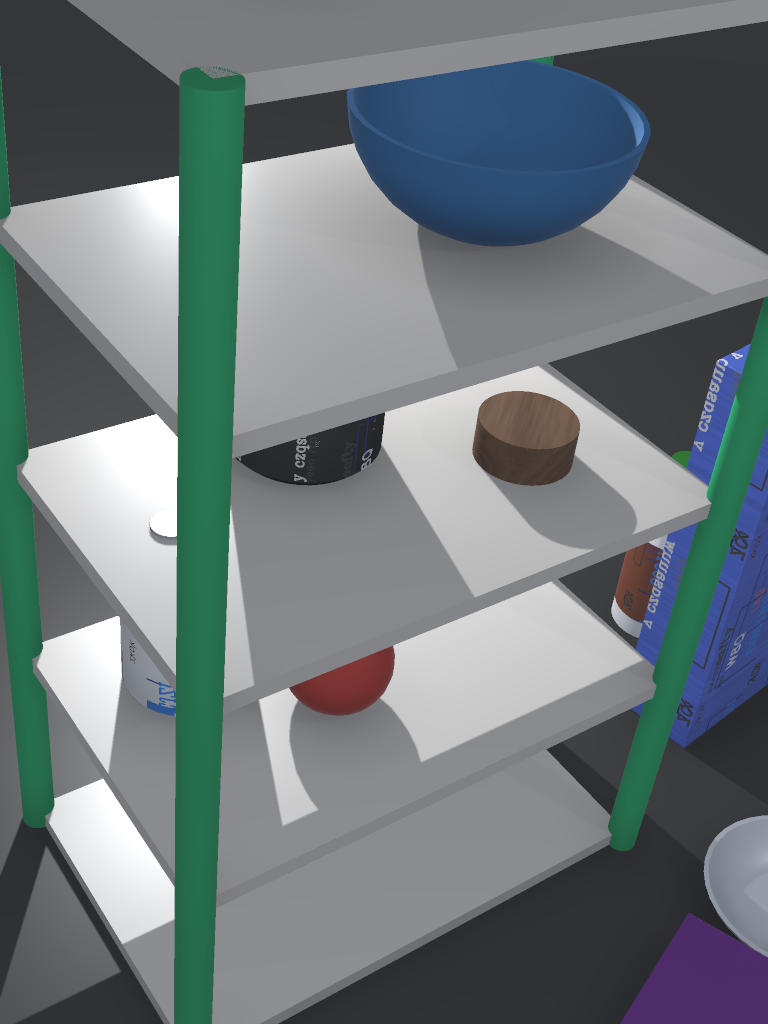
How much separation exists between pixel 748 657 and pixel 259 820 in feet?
1.374

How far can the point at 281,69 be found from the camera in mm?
436

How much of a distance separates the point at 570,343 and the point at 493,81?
180mm

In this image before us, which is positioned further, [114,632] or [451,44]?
[114,632]

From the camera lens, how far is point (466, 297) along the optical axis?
0.611 meters

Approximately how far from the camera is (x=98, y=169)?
5.346 ft

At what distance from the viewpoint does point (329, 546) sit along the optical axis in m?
0.681

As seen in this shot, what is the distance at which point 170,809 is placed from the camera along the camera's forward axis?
716 mm

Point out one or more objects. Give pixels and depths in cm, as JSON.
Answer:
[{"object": "bowl", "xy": [498, 134], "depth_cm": 70.6}]

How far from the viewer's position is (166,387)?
0.533 meters

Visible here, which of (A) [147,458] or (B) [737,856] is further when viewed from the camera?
(B) [737,856]

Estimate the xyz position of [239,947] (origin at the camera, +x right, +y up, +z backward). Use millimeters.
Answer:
(-84, -253, -813)

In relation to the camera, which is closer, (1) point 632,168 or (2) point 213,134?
(2) point 213,134

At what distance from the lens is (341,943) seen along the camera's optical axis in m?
0.822

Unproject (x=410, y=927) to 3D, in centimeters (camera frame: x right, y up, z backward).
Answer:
(1.6, -24.8, -83.5)

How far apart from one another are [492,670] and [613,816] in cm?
15.5

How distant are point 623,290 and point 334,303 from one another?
134 mm

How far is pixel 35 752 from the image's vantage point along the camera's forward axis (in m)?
0.837
